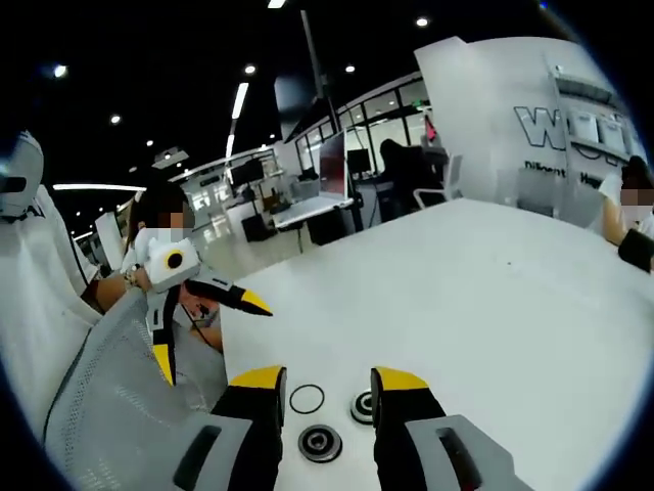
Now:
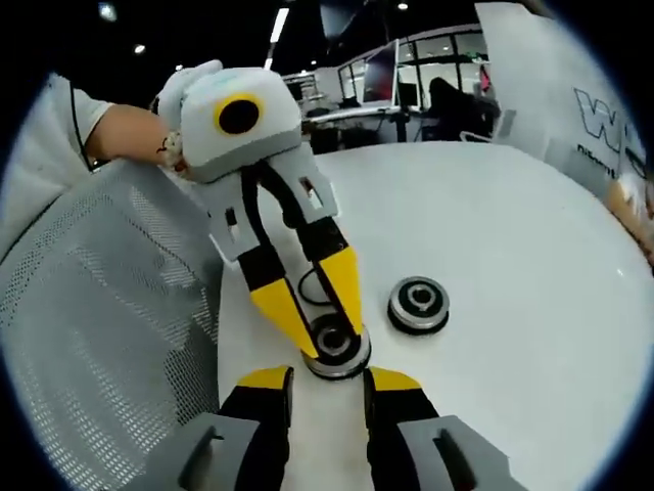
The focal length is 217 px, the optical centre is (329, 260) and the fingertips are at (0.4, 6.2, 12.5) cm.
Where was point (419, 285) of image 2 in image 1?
[368, 396]
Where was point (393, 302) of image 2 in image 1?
[353, 408]
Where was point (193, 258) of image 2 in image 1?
[197, 377]
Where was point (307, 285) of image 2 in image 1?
[296, 398]
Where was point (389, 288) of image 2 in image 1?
[350, 399]
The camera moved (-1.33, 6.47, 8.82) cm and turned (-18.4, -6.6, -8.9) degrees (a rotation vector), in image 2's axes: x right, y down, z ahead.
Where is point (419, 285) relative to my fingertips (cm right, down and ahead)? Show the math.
In image 1: (368, 396)
Lens distortion: large, but it has little effect on this depth
Without the rotation = (368, 396) rotated by (18.4, 6.6, 8.9) degrees = (373, 320)
Disparity in x = 373 - 419 = -46 px
Pixels from centre = 373 - 329 = 44 px
Depth = (focal length × move right - pixels from centre × move ahead) / disparity = (217 × (-1.33) - 44 × 8.82) / (-46) = (-288.61 - 388.08) / (-46) = -676.69 / (-46) = 14.7 cm
Right of the camera ≈ 6.5 cm
Down from the camera ≈ 1.8 cm
Offset = (right, down, depth) - fingertips = (6.5, 1.8, 14.7) - (0.4, 6.2, 12.5) = (6.1, -4.4, 2.2) cm
Is that point where the fingertips would close? no
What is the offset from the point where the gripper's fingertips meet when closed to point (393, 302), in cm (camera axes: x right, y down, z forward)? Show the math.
In image 1: (353, 408)
Lens distortion: too large to triangulate
Depth by eye ≈ 13.5 cm
Right of the camera ≈ 4.2 cm
Down from the camera ≈ 2.7 cm
Offset = (right, down, depth) - fingertips = (4.2, 2.7, 13.5) - (0.4, 6.2, 12.5) = (3.8, -3.5, 1.0) cm
Is that point where the fingertips would close? no
